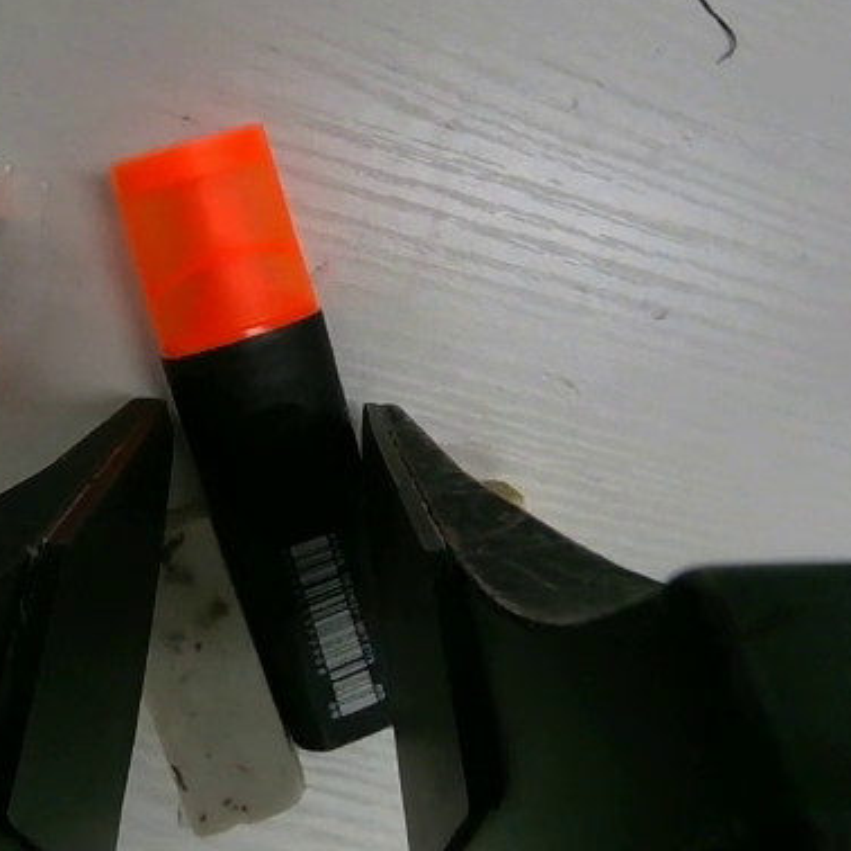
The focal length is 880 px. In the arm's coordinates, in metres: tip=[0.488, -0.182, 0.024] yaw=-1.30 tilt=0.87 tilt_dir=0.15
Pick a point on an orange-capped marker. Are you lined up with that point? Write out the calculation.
Orange-capped marker: at (217, 255)
Where the gripper would land, going straight down: (262, 419)
Gap right in the image ≈ -0.008 m
Gap up in the image ≈ 0.027 m
Image right, in the arm's axes = (cos(yaw), sin(yaw)) = (cos(-1.30), sin(-1.30)) = (0.267, -0.964)
Image up, in the arm's axes = (-sin(yaw), cos(yaw)) = (0.964, 0.267)
Move = gap right × image right + gap up × image up = -0.008 × (0.267, -0.964) + 0.027 × (0.964, 0.267) = (0.024, 0.015) m
Target = tip + move = (0.488, -0.182) + (0.024, 0.015) = (0.512, -0.167) m
Length of the move = √(0.024² + 0.015²) = 0.028 m
Lined up (within 0.02 m)? 0.028 ≥ 0.02, so no
